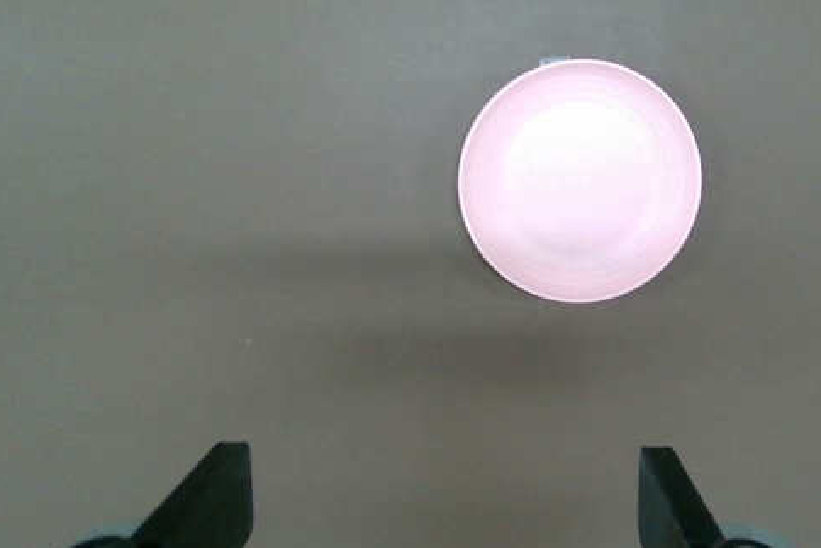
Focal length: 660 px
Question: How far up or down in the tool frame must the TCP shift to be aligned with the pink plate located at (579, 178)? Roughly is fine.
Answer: Move 2 in up.

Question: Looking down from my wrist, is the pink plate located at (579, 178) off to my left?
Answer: no

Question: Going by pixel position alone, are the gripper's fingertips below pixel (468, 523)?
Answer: No.

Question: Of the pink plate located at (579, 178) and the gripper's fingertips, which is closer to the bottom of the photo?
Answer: The gripper's fingertips are nearer the bottom of the photo than the pink plate located at (579, 178).

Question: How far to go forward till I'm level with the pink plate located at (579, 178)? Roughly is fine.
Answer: The pink plate located at (579, 178): 15 in.

